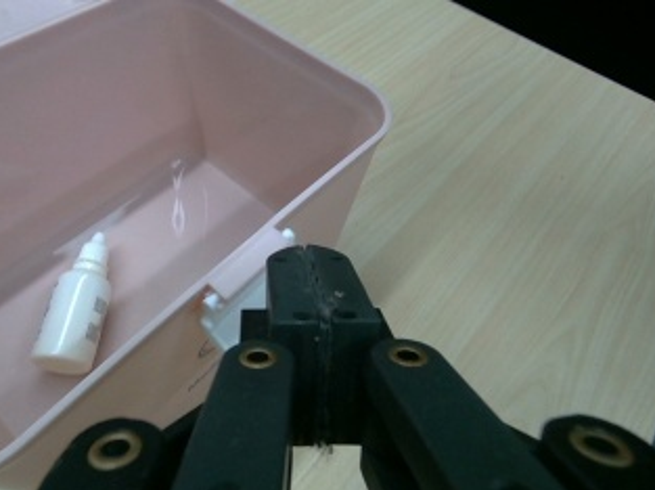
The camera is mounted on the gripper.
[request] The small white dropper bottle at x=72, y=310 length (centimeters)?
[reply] 8.4 cm
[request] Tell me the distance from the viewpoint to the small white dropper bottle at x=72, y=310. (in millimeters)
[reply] 239 mm
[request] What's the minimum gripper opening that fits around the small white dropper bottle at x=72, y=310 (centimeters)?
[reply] 3.0 cm
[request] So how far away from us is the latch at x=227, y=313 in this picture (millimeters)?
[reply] 142 mm
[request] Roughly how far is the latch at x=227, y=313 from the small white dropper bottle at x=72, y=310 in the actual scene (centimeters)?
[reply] 13.4 cm
